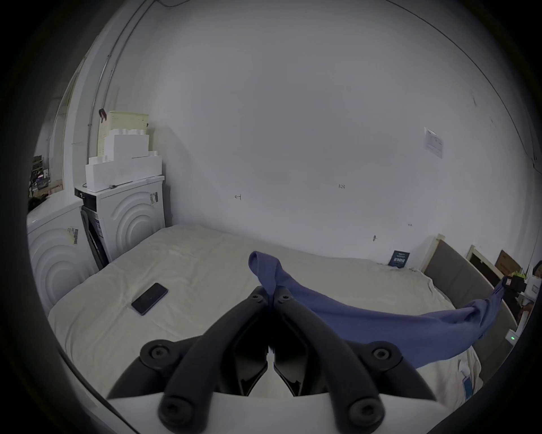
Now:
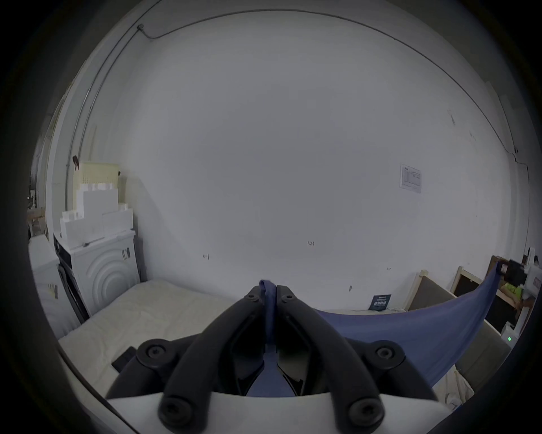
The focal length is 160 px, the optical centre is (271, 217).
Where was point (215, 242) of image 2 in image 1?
[249, 182]
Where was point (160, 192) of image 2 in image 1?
[193, 136]
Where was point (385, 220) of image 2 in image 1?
[409, 175]
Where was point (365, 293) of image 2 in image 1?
[387, 246]
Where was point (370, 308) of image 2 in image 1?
[390, 264]
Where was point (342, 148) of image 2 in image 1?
[373, 103]
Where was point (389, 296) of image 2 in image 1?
[407, 254]
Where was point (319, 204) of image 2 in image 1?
[351, 150]
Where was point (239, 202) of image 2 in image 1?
[276, 142]
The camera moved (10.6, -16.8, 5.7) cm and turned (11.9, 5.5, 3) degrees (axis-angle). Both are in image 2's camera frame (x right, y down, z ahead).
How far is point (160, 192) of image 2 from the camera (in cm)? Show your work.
Match in image 1: (193, 136)
Lens distortion: too large to triangulate
Depth by eye: about 96.4 cm
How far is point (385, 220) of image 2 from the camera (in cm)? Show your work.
Match in image 1: (409, 175)
Lens distortion: too large to triangulate
Depth by eye: about 86.3 cm
